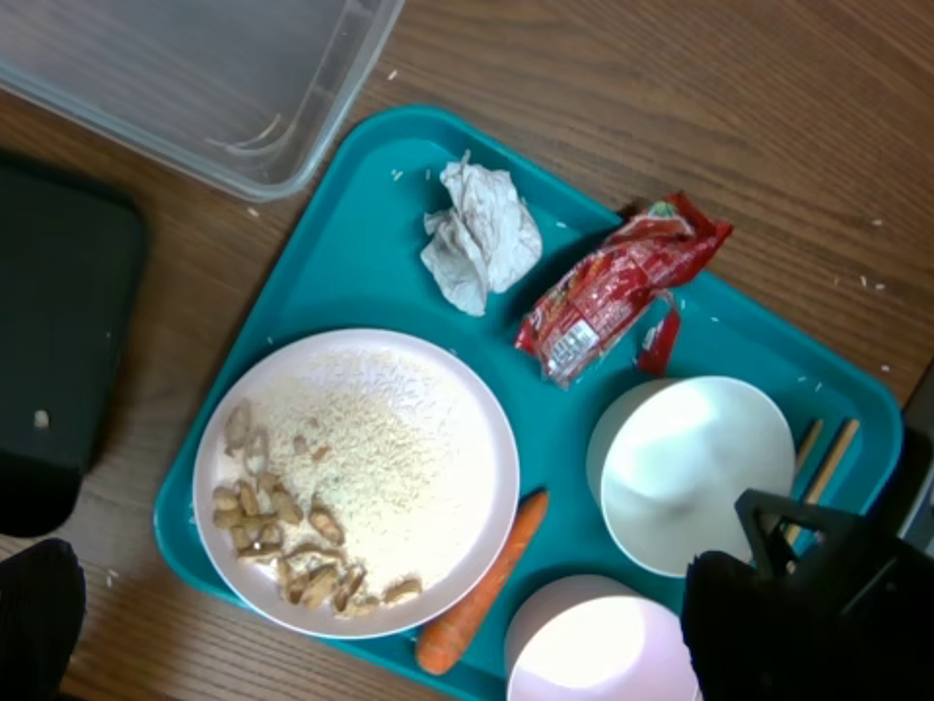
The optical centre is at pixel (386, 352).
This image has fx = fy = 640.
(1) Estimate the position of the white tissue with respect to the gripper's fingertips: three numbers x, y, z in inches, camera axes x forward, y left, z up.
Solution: (9.1, -2.1, 3.4)
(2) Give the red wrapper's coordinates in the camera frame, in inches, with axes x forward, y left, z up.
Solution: (13.9, -5.8, 2.0)
